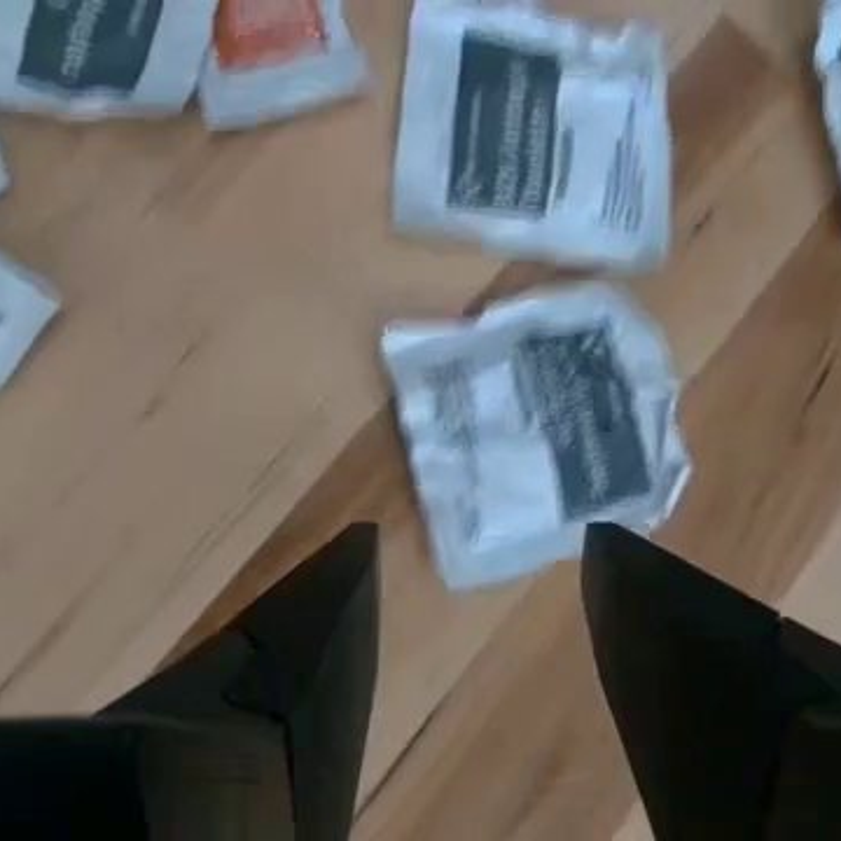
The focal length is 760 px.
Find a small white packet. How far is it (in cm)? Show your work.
Pixel: (538, 386)
Edge pixels: (410, 461), (677, 400)
Size in pixels = √((677 - 410)² + (461 - 400)²) = 274 px
Actual size ≈ 5.6 cm
Depth = focal length × actual size / size in pixels = 760 × 5.6 / 274 = 15.5 cm
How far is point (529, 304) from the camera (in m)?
0.147
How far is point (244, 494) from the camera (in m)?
0.137
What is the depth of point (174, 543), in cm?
13.5
